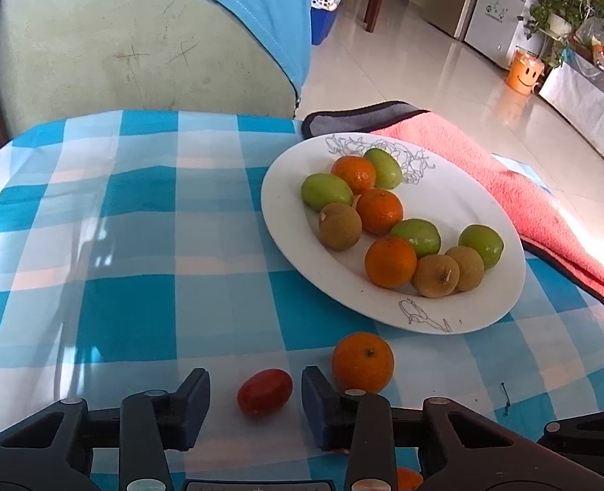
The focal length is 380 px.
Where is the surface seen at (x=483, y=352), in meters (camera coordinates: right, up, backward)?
(0.115, -0.064, -0.215)

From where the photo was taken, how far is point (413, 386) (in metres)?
0.192

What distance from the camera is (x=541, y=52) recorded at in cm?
200.5

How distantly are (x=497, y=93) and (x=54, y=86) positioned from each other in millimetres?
2114

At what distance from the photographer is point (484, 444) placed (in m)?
0.073

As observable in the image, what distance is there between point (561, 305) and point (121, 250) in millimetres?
340

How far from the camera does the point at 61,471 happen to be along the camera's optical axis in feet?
0.170

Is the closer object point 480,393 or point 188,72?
point 480,393

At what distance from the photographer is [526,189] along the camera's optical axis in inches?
12.30

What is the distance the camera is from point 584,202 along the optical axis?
1.204m

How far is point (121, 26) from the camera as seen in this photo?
276 millimetres

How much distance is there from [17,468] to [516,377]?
0.253m

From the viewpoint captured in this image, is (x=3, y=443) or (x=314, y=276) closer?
(x=3, y=443)

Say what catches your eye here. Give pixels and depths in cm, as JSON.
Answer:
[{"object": "red tomato", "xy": [264, 390], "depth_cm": 16.4}]

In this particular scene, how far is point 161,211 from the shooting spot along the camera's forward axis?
0.836 feet

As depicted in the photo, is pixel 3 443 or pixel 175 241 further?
pixel 175 241

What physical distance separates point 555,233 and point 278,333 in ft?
0.866

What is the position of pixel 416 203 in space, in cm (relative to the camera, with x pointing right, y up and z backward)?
(9.2, 3.4, -29.9)
